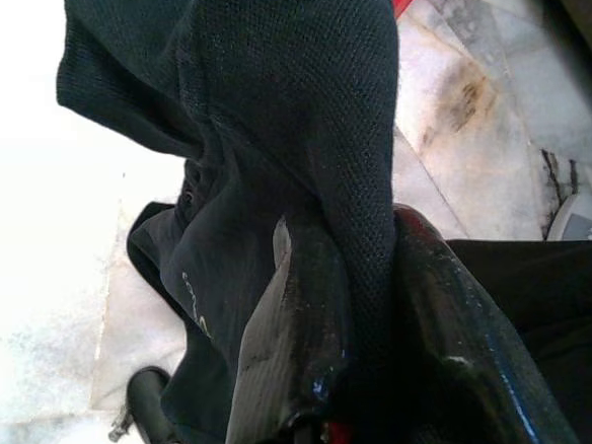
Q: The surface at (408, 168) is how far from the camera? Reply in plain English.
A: The surface at (408, 168) is at a depth of 757 millimetres.
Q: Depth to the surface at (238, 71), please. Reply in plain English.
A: From the viewpoint of this photo, the surface at (238, 71) is 86 millimetres away.
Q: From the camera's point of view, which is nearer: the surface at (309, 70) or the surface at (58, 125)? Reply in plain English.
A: Between the surface at (309, 70) and the surface at (58, 125), the lens is nearest to the surface at (309, 70).
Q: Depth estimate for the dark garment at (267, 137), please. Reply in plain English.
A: The camera sees the dark garment at (267, 137) at a depth of 92 millimetres.
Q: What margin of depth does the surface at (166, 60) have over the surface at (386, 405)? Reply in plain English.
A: Seen from the camera, the surface at (166, 60) lies further off than the surface at (386, 405) by about 37 millimetres.
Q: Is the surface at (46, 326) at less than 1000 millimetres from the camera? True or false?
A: True
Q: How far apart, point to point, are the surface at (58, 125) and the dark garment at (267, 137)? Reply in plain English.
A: The dark garment at (267, 137) lies at a distance from the surface at (58, 125) of about 558 millimetres.
